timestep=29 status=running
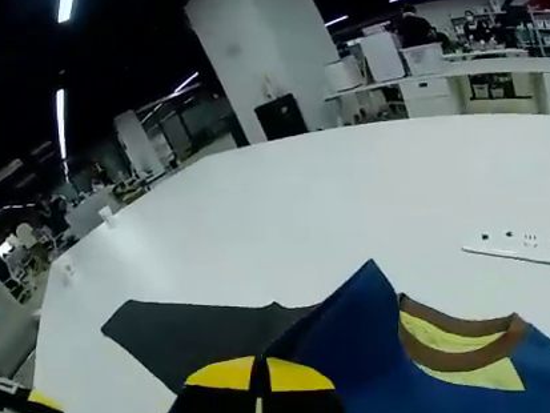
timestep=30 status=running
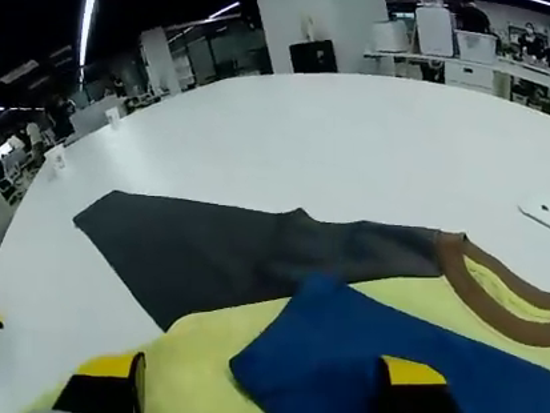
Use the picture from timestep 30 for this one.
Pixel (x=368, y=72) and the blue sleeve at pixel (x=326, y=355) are 277 centimeters apart.
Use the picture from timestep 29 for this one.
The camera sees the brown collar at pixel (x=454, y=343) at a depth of 17 centimeters.
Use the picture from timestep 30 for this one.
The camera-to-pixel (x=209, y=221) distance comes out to 27 centimeters.
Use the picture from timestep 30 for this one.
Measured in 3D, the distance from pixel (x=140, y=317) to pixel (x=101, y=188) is 35 centimeters.
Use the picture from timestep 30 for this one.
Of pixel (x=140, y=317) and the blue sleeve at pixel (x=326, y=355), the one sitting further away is pixel (x=140, y=317).
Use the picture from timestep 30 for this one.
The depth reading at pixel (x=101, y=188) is 44 centimeters.
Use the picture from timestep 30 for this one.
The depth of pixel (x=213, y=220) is 27 centimeters.
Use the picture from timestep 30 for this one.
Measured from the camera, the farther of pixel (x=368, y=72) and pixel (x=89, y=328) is pixel (x=368, y=72).
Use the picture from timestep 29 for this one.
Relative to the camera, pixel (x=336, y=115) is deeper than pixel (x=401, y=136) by 204 centimeters.
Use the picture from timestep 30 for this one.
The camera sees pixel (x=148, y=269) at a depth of 23 centimeters.
